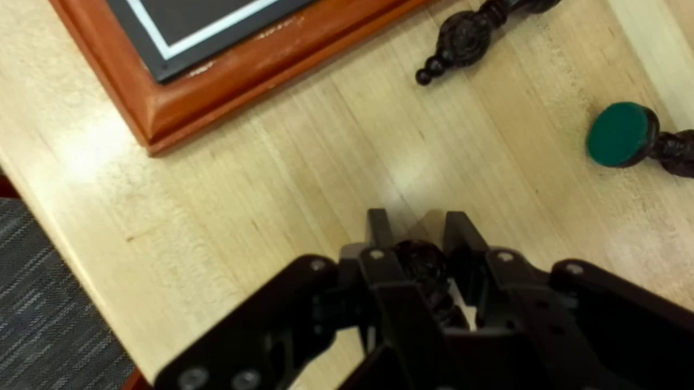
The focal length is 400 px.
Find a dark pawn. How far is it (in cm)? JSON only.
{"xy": [627, 140], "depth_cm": 16.4}
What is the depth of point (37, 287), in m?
1.064
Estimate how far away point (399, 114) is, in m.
0.175
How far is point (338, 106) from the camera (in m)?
0.172
